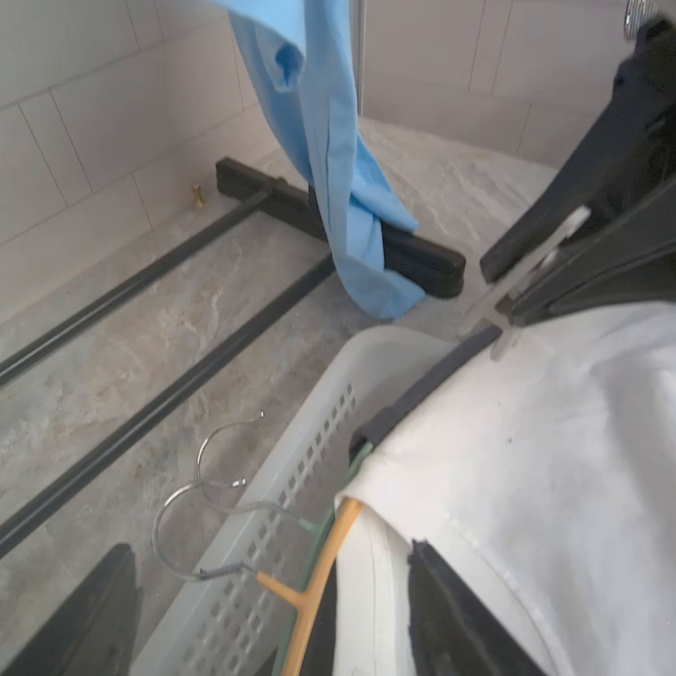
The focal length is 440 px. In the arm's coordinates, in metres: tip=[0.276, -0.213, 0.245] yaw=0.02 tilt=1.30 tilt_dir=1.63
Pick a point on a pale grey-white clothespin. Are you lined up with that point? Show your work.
Pale grey-white clothespin: pixel (540, 256)
Spot straight below the gripper: (307, 661)
Offset right in the picture ≈ 0.109 m
Offset up in the picture ≈ 0.111 m
Picture right, in the arm's axes = (cos(yaw), sin(yaw)) = (cos(0.02), sin(0.02)) = (1.000, 0.020)
Picture up, in the arm's axes = (-sin(yaw), cos(yaw)) = (-0.020, 1.000)
Move = offset right * picture right + offset up * picture up = 0.109 * (1.000, 0.020) + 0.111 * (-0.020, 1.000) = (0.107, 0.113) m
Target = tip + move = (0.276, -0.213) + (0.107, 0.113) = (0.383, -0.100) m
Length of the move = sqrt(0.107^2 + 0.113^2) = 0.156 m
Lined up (within 0.02 m)? 0.156 >= 0.02, so no
